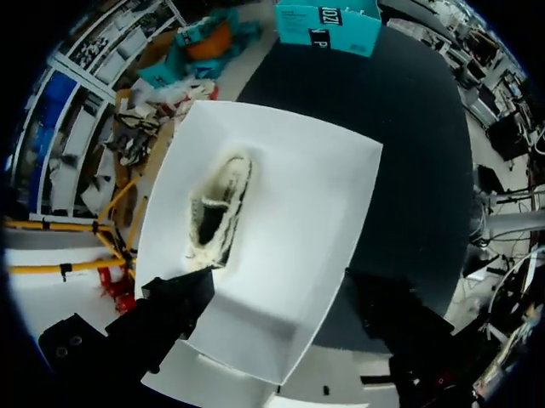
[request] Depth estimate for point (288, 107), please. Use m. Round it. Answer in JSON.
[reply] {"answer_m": 0.36}
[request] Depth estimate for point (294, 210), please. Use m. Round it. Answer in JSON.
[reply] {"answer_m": 0.34}
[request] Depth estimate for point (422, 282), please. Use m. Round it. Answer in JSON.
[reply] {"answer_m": 0.28}
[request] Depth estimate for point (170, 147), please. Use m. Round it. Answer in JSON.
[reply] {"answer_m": 0.23}
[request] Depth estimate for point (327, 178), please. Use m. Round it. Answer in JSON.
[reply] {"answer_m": 0.33}
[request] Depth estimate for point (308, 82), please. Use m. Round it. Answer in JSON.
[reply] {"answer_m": 0.36}
